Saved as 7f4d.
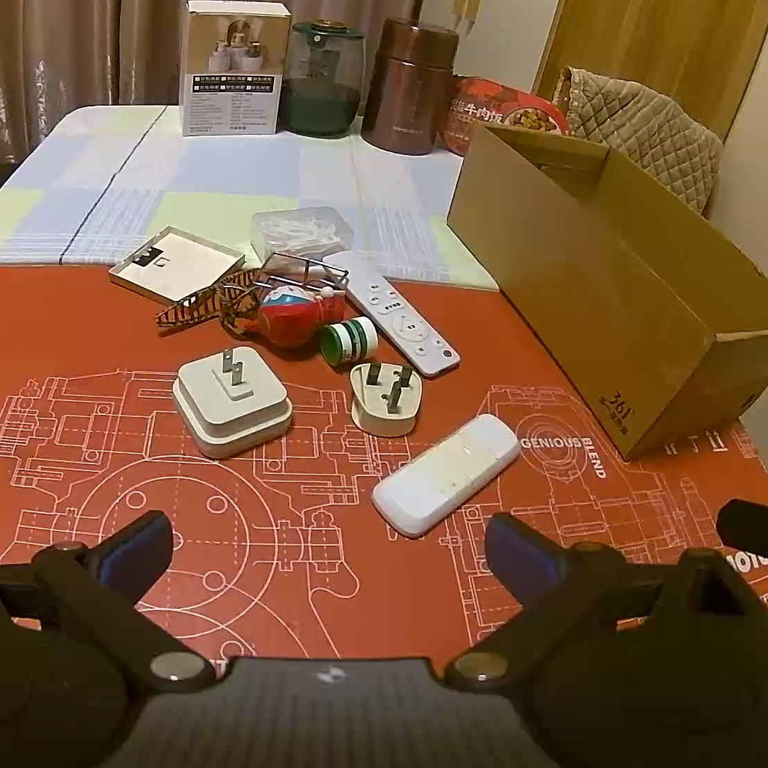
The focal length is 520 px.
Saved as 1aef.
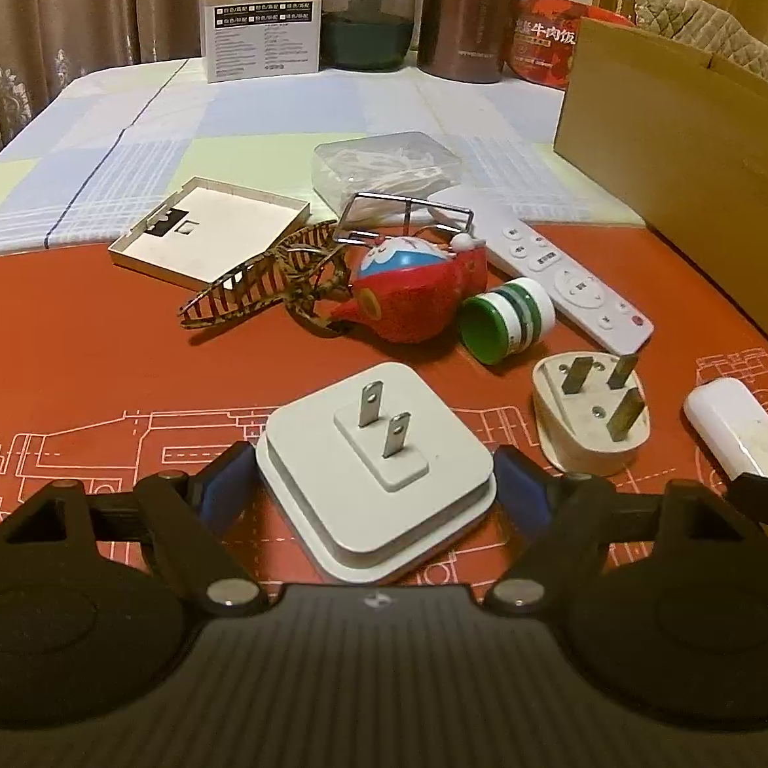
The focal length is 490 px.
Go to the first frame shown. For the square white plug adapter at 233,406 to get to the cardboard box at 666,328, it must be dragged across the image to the right.
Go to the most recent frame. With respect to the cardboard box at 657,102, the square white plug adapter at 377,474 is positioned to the left in the frame.
